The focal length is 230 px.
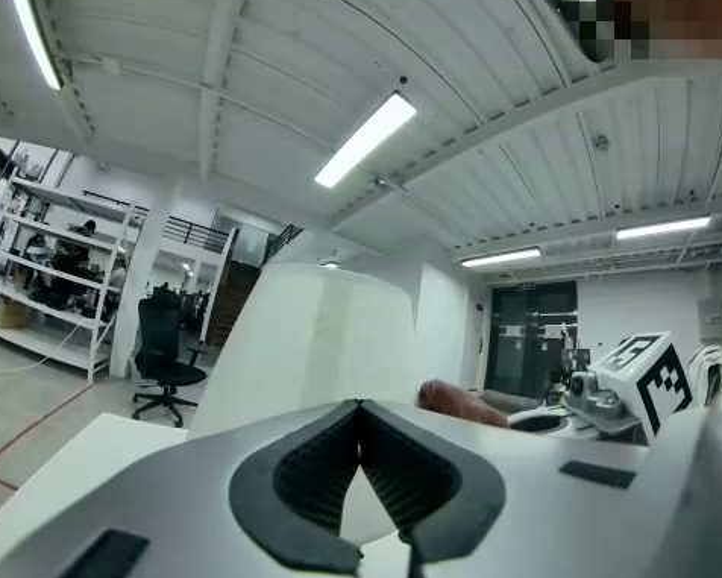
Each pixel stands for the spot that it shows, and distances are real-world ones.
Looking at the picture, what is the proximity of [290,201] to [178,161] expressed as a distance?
1719mm

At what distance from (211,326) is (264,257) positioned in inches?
111.40

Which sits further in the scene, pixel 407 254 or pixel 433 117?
pixel 407 254

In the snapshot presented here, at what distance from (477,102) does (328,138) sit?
139.4 centimetres

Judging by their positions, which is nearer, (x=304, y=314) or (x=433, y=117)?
(x=304, y=314)

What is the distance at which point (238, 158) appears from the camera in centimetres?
241.3

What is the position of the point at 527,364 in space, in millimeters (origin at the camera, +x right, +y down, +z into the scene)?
(3261, 1478, 3826)

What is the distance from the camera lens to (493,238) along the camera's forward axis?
3.337m

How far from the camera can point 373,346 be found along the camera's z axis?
0.152 m

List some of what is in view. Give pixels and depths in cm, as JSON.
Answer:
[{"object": "shade", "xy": [308, 348], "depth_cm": 13.8}]

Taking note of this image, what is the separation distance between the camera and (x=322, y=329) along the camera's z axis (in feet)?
0.471

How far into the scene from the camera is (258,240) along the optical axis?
631.2cm

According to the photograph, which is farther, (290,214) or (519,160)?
(290,214)

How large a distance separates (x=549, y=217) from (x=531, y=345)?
260.0 centimetres

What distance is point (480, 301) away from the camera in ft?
14.490

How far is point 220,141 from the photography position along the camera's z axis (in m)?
2.126

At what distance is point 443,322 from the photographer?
12.135 feet

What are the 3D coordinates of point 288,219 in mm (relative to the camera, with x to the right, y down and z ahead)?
(-1092, -1068, 3319)
